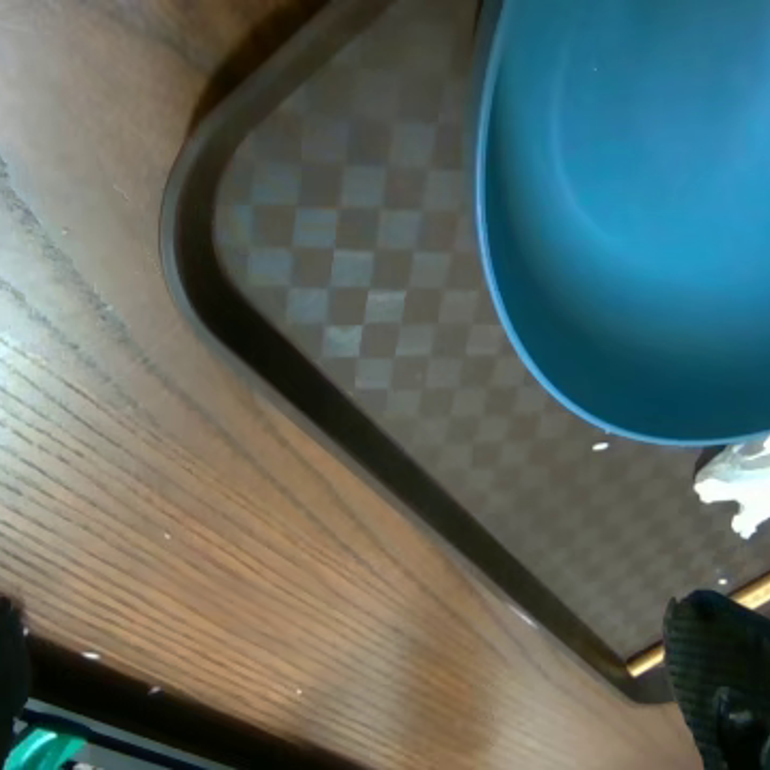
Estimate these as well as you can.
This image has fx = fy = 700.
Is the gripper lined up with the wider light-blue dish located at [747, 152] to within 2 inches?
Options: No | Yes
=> No
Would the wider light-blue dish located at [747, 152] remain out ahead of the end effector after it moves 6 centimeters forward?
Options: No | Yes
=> Yes
